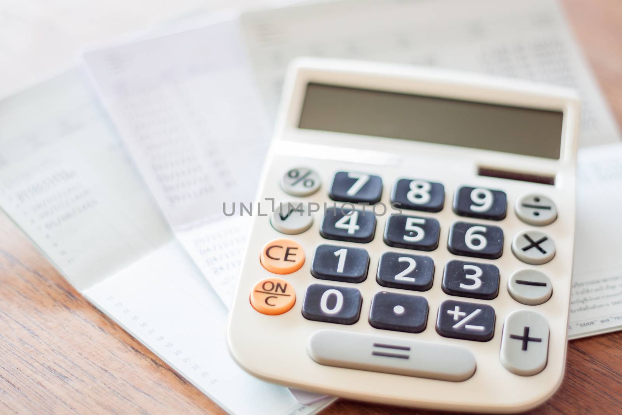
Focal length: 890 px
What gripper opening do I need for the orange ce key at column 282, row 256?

0.015 meters

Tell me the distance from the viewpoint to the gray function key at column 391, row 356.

0.280 meters

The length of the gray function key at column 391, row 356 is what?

0.053 meters

